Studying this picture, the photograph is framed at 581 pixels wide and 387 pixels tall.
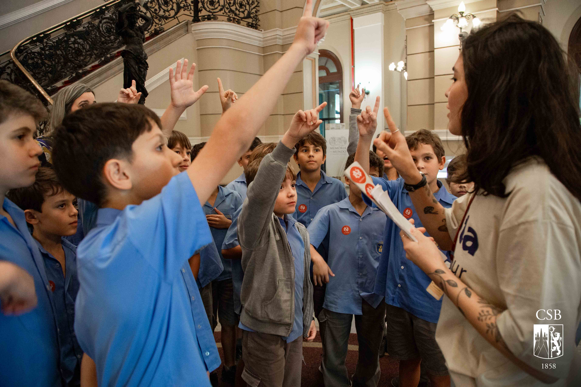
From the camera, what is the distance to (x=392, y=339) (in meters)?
2.04

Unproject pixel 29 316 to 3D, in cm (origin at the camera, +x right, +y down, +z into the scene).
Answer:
(-75, 36, 106)

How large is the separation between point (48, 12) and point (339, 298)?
30.0ft

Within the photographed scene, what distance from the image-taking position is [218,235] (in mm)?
2686

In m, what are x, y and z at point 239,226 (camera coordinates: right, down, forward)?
(-0.23, 0.15, 1.62)

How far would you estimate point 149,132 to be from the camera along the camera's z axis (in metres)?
0.90

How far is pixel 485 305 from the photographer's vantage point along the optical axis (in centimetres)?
94

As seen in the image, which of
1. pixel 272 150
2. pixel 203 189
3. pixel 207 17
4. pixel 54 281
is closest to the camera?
pixel 203 189

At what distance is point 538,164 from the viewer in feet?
2.89

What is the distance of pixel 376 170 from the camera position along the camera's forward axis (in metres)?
3.06

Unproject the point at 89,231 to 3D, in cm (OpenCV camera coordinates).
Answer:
(-65, 12, 118)

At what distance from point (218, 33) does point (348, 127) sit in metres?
5.89

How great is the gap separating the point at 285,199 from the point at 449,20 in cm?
617

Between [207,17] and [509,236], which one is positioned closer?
[509,236]

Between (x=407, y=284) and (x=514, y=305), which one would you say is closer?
(x=514, y=305)

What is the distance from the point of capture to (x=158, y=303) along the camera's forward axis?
32.3 inches

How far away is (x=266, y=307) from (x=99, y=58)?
6641 millimetres

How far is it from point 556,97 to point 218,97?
694 centimetres

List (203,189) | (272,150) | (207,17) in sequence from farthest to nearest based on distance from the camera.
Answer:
(207,17), (272,150), (203,189)

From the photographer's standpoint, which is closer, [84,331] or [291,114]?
[84,331]

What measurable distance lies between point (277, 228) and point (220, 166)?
1.03m

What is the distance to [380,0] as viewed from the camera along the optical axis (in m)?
10.6

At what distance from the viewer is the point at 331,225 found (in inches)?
93.0
